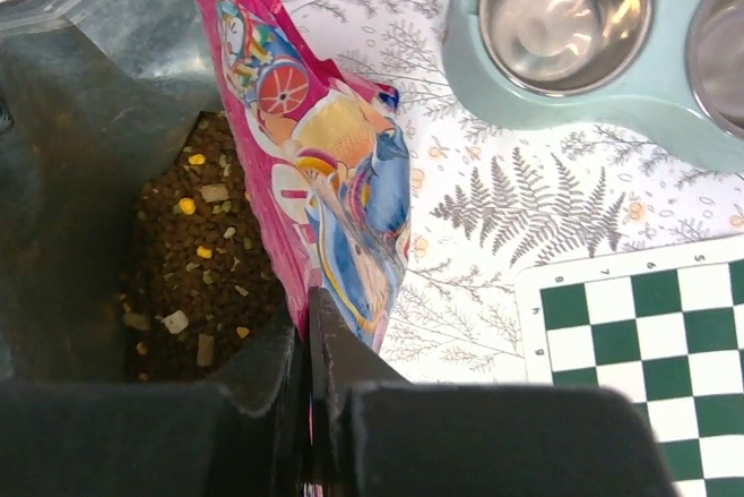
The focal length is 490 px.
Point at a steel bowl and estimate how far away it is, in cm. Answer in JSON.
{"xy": [564, 7], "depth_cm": 37.5}
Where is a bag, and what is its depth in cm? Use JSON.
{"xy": [328, 245], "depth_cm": 14.8}
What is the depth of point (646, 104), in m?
0.352
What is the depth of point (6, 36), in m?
0.158
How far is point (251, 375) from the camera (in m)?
0.082
